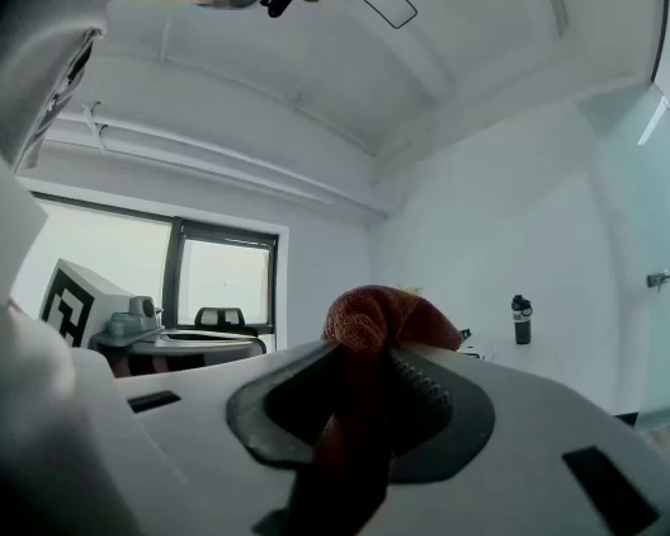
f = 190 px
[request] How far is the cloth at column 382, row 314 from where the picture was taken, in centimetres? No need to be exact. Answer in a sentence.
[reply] Relative to the camera, the cloth at column 382, row 314 sits at a depth of 11 cm.
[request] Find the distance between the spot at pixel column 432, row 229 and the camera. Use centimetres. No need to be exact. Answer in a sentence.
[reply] In this image, the depth of the spot at pixel column 432, row 229 is roughly 165 cm.
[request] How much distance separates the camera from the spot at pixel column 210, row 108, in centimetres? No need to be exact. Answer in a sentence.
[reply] The distance from the camera to the spot at pixel column 210, row 108 is 143 cm.
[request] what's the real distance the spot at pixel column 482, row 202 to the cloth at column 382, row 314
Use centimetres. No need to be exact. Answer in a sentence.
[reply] The straight-line distance between the spot at pixel column 482, row 202 and the cloth at column 382, row 314 is 171 cm.
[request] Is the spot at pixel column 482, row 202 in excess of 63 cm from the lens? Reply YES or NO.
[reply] YES.
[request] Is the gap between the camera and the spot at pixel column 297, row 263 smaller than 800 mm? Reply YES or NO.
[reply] NO.
